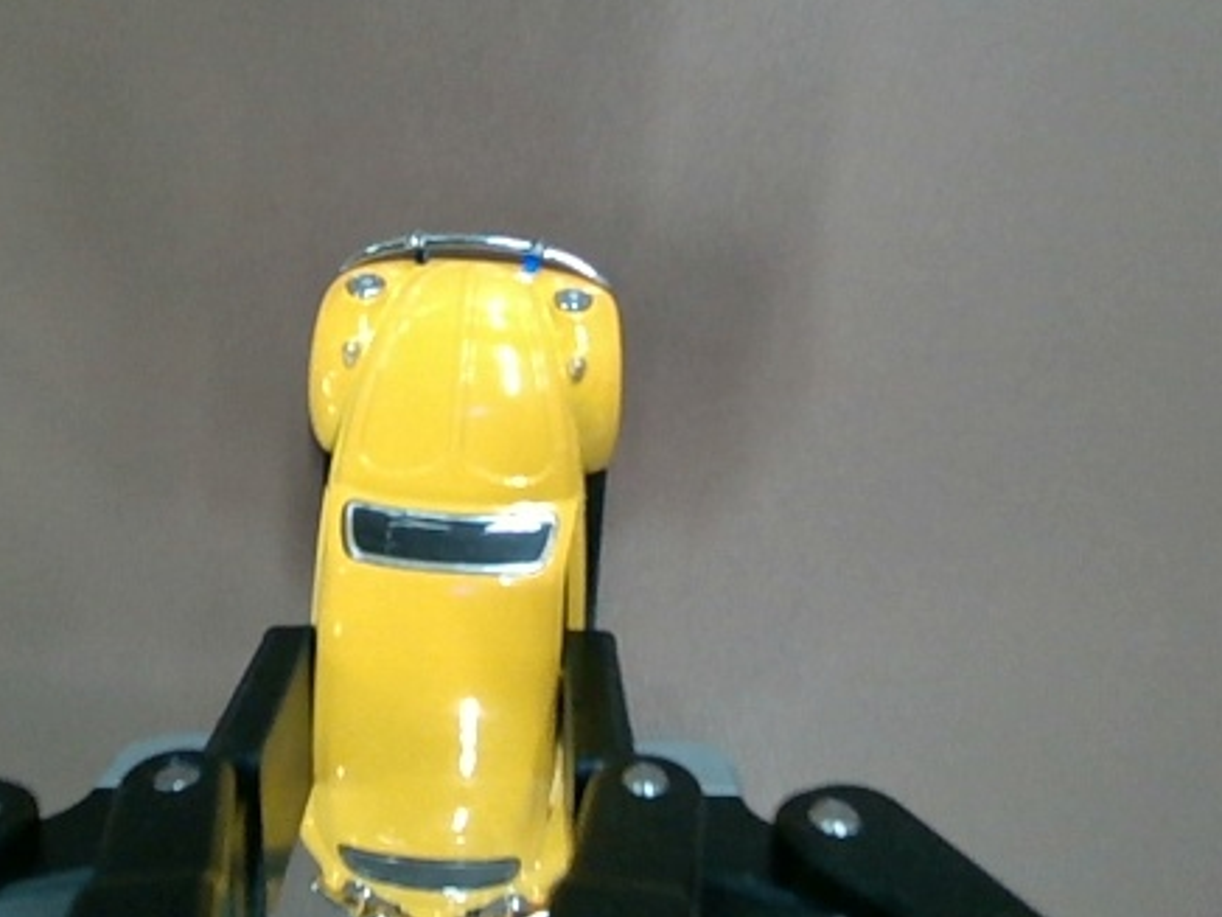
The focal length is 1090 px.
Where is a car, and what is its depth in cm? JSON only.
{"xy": [463, 349], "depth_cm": 15.2}
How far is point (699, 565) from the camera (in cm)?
17.9
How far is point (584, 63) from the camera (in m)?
0.173
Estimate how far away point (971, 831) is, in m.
0.181
